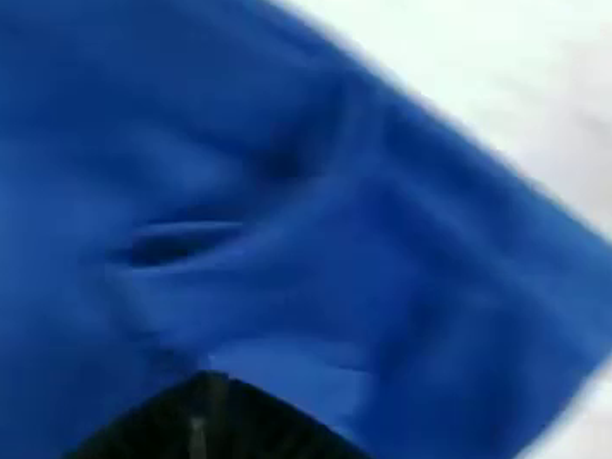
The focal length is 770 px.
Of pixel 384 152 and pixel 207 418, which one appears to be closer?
pixel 207 418

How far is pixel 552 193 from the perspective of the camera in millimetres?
166

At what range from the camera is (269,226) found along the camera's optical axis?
16.0cm

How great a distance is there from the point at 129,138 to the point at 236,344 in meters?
0.048

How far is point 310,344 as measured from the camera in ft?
0.548

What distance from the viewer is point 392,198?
16.1 centimetres

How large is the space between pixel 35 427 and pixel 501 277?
0.353ft

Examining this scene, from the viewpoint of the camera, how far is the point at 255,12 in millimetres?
155

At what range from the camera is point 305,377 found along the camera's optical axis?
6.58 inches

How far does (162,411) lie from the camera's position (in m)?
0.119

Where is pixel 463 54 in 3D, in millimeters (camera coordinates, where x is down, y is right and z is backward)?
(-34, 31, -158)

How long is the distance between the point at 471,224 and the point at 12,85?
3.84 inches

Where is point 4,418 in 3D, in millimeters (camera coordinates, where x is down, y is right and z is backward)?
(42, -68, -169)

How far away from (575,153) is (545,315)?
0.034 meters

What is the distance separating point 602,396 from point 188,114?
0.371ft

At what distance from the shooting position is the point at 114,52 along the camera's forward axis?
15.5 cm

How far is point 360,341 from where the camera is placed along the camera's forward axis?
0.552 feet

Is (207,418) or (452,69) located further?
(452,69)

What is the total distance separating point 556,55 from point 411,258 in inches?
1.91

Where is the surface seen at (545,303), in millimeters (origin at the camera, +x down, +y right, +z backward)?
(16, 50, -166)
